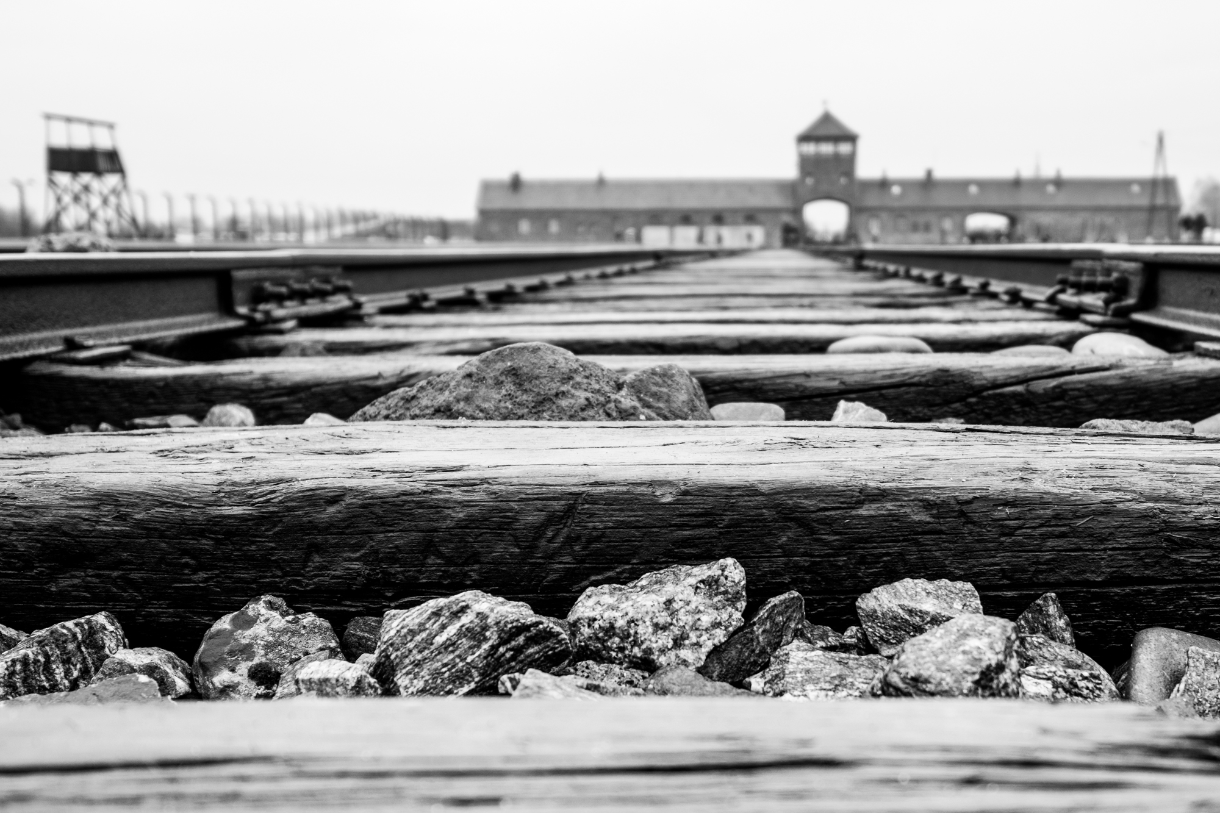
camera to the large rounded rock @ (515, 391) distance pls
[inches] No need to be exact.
60 in
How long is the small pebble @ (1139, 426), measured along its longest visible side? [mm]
121 mm
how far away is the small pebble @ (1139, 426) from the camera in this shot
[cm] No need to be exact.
142 cm
